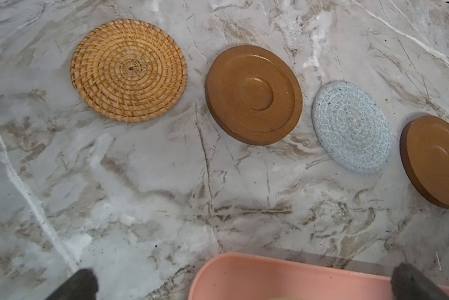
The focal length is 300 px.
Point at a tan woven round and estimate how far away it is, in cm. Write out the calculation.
Pixel: (129, 70)
Edges: (90, 32), (168, 110)
Size in pixels = sqrt((168 - 90)**2 + (110 - 32)**2) = 110 px
Actual size ~ 10.5 cm
Depth = focal length * actual size / size in pixels = 300 * 10.5 / 110 = 28.6 cm
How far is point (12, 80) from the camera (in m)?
0.264
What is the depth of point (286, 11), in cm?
40.0
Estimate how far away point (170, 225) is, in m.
0.259
